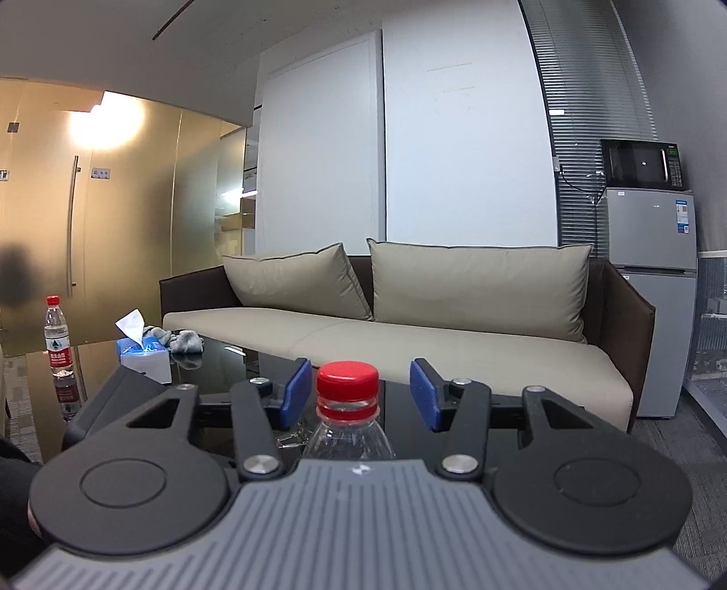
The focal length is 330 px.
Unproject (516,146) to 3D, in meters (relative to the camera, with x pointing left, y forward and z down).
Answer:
(-0.792, 1.493, -0.720)

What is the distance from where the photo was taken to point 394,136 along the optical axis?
1.85 meters

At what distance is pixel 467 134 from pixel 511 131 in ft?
0.79

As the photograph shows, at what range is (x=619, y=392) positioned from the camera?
2.008 ft

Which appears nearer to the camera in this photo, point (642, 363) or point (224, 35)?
point (642, 363)

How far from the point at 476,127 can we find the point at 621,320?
49.36 inches

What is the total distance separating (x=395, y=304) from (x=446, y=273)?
0.27 meters

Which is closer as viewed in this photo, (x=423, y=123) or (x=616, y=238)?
(x=616, y=238)

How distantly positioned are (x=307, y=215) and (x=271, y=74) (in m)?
1.38

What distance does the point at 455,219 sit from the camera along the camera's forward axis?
5.591ft

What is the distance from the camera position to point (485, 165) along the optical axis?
1590 mm

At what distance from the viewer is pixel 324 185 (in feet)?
6.97

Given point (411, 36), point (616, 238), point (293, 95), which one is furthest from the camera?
point (293, 95)

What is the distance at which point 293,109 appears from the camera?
223.3 cm

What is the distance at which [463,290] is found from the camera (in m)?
1.29

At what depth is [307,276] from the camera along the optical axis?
1618 millimetres

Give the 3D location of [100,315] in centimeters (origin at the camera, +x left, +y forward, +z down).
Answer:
(238.1, 237.9, 26.4)

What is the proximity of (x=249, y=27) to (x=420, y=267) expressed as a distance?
309.7cm

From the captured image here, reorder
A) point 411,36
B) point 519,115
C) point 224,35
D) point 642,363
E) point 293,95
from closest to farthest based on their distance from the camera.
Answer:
point 642,363 < point 519,115 < point 411,36 < point 293,95 < point 224,35

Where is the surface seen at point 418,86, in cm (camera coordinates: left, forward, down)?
(-33.7, 173.6, -119.6)

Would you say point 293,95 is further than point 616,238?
Yes

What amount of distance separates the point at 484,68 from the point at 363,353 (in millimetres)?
1669

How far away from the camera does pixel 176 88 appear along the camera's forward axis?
8.824 feet
